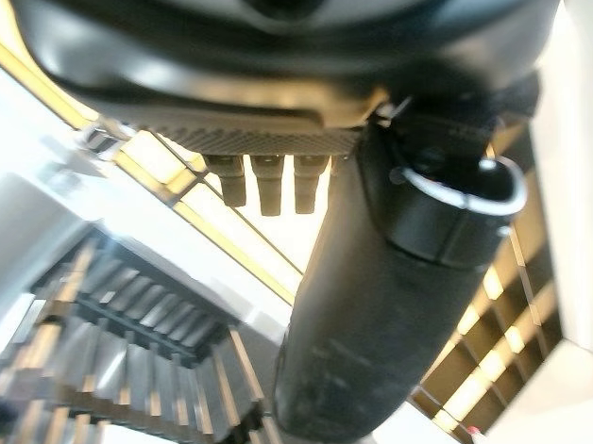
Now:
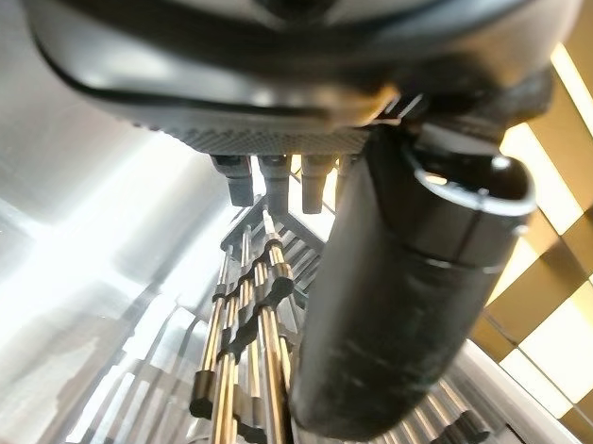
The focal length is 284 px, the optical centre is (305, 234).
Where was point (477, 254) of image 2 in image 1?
on the gripper
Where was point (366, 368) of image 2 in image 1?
on the gripper
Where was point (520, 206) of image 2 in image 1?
on the gripper
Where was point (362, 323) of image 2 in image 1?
on the gripper
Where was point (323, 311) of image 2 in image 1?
on the gripper
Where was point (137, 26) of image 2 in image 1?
on the gripper
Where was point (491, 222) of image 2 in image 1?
on the gripper
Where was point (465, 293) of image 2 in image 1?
on the gripper
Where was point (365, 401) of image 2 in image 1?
on the gripper
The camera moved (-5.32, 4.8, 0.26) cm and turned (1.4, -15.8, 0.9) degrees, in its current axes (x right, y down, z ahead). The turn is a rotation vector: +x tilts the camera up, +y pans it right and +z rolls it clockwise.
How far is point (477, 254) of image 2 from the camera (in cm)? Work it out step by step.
In image 1: it moves with the camera, so can't triangulate
Depth by eye ≈ 5.2 cm
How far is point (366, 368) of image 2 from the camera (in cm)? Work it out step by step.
In image 1: it moves with the camera, so can't triangulate
Depth by eye ≈ 6.5 cm
